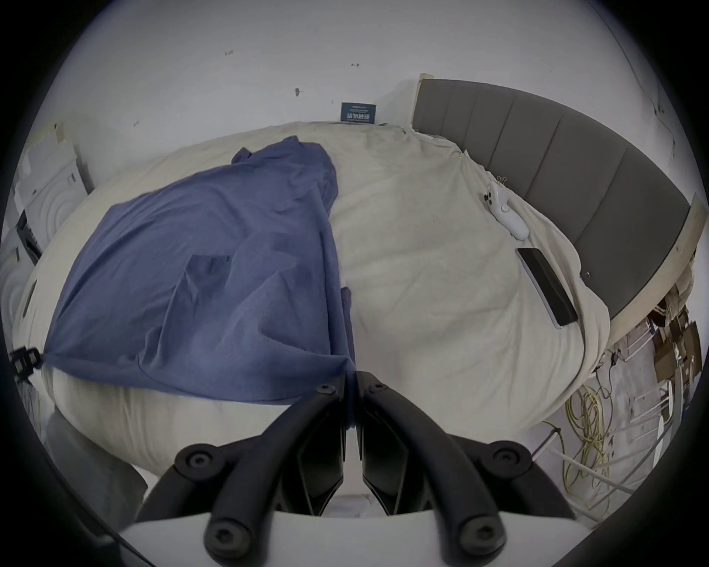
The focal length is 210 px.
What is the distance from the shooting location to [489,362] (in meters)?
0.17

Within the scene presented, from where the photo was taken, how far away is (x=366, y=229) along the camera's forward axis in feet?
0.89

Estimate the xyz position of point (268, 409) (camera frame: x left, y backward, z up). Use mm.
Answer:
(69, -139, -100)

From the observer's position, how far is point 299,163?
34.0 centimetres

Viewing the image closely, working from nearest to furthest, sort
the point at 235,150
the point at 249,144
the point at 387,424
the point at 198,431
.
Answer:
1. the point at 387,424
2. the point at 198,431
3. the point at 235,150
4. the point at 249,144

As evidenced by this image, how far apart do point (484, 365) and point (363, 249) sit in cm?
18.5

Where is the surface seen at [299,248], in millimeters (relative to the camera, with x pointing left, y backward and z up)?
(60, -220, 39)

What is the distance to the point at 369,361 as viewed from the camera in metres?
0.17

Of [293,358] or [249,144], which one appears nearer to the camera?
[293,358]

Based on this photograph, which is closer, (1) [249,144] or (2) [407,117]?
(1) [249,144]

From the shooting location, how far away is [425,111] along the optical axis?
68.2 cm

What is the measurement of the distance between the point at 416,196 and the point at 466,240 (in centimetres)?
11.9

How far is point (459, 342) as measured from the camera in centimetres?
18.3

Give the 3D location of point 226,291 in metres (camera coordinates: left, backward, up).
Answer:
(0.129, -0.187, -0.007)

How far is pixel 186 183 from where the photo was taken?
0.30 metres

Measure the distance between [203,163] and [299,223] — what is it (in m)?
0.48

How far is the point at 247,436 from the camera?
0.12 meters

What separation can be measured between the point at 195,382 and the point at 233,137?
927 mm

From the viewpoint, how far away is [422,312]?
201 millimetres

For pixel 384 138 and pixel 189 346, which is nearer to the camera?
pixel 189 346

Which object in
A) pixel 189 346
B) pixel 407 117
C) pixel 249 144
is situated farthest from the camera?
pixel 407 117

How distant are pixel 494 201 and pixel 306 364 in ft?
1.36

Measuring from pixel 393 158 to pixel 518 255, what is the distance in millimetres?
351
